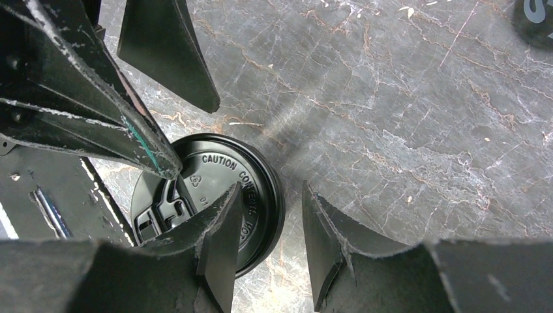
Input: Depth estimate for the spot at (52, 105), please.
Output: 4.8 in
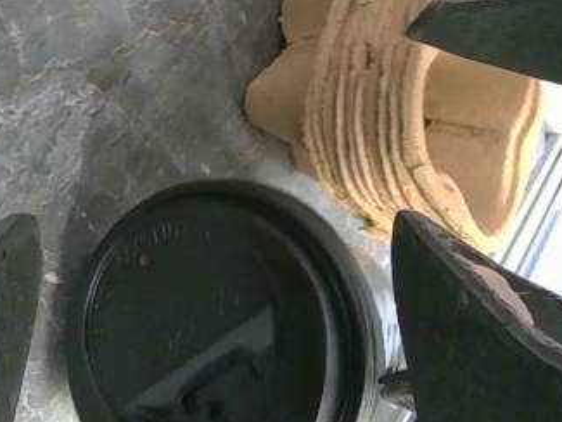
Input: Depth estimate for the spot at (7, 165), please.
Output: 7.6 in
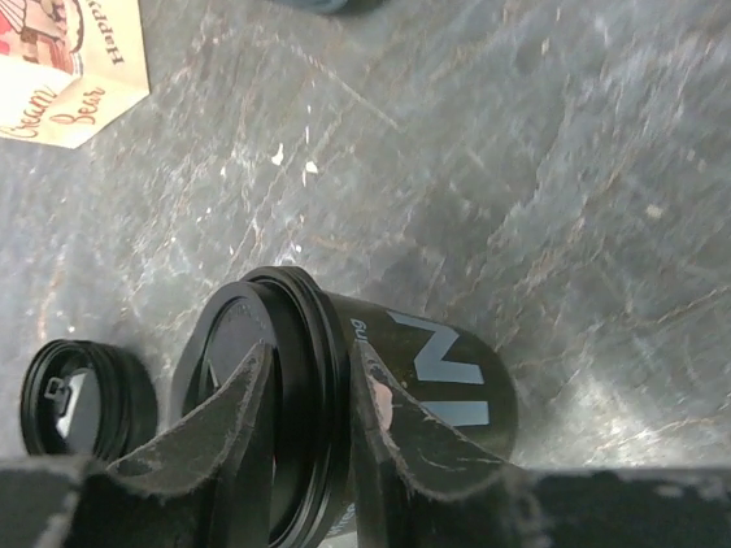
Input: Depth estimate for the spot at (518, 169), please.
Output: 9.0 in
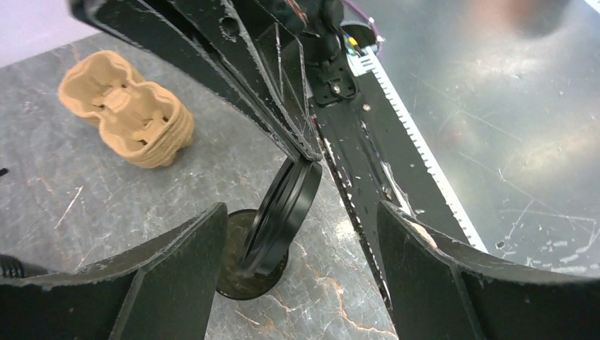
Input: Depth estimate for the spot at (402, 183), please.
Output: 15.8 in
